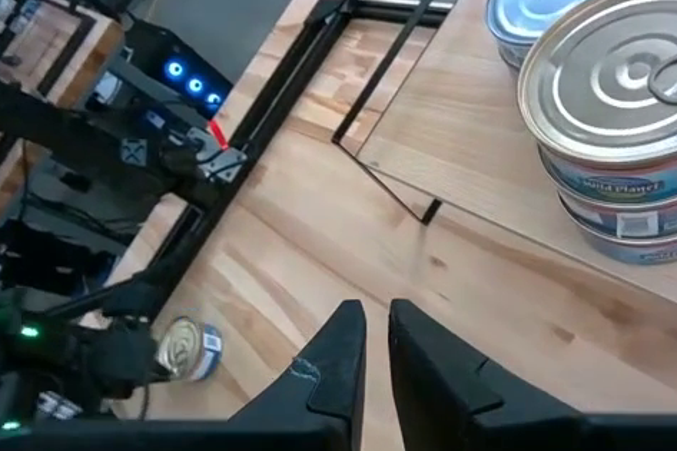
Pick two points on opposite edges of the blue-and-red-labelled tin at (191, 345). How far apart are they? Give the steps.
Physical size ≈ 7.4 cm
Endpoints: (180, 378), (199, 324)
Apparent size = √((199 - 180)² + (378 - 324)²) = 57 px
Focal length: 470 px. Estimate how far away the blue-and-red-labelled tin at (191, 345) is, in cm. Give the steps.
Depth = focal length · physical size / apparent size = 470 · 7.4 / 57 = 61.0 cm
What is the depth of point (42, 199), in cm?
169.8
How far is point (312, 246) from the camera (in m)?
0.612
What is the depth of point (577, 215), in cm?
24.7
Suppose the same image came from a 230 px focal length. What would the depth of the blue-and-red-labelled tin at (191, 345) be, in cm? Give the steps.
Depth = focal length · physical size / apparent size = 230 · 7.4 / 57 = 29.9 cm
